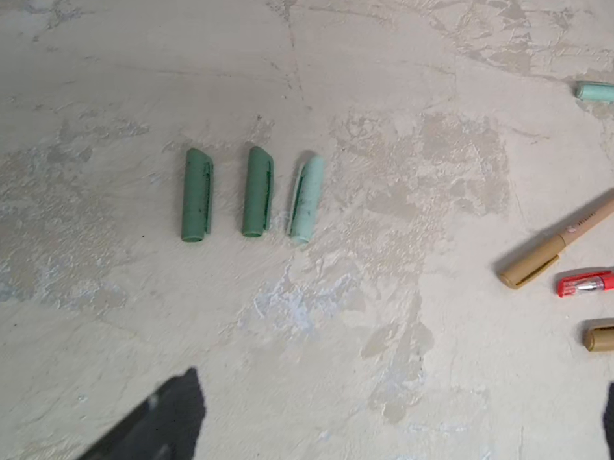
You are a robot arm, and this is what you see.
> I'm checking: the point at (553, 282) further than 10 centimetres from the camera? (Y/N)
Y
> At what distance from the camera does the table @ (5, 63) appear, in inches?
13.2 inches
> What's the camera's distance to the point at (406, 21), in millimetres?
356 millimetres
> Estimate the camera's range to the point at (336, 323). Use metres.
0.299 metres
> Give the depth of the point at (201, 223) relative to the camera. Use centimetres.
30.2 centimetres
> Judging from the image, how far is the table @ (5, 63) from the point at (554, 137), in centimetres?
41.3 centimetres
